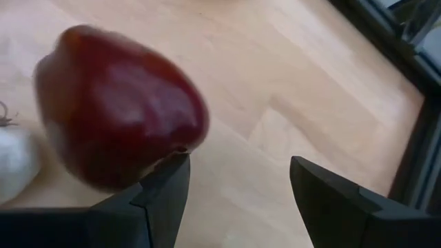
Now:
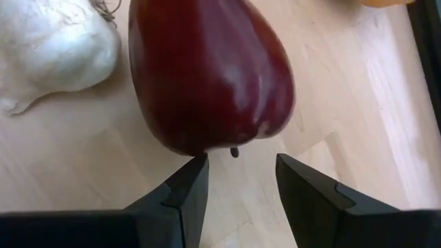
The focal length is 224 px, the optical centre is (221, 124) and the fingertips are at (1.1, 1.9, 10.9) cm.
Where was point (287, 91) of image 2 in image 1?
[194, 104]
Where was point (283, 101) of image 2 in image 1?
[192, 116]
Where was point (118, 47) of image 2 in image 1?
[31, 138]
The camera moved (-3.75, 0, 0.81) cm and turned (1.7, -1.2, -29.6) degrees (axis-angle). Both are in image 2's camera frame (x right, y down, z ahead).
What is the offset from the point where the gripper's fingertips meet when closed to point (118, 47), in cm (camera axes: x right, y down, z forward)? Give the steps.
In image 1: (31, 138)
Lens distortion: small
Corrected for the turn = (31, 138) rotated by (-1.7, 1.2, 29.6) degrees = (55, 51)
Shift in x = 55 − 118 = -63 px
Pixels from centre = 55 − 221 = -166 px
Depth = (focal length × move right − pixels from centre × move ahead) / shift = (224 × (-3.75) − (-166) × 0.81) / (-63) = (-840 − (-134.46)) / (-63) = -705.54 / (-63) = 11.2 cm
Right of the camera = (x − centre x) × depth / focal length = (118 − 221) × 11.2 / 224 = -5.1 cm
Down from the camera = (y − centre y) × depth / focal length = (47 − 124) × 11.2 / 224 = -3.9 cm
Offset = (right, down, depth) − fingertips = (-5.1, -3.9, 11.2) − (1.1, 1.9, 10.9) = (-6.2, -5.8, 0.3) cm
Is that point where the fingertips would close? no
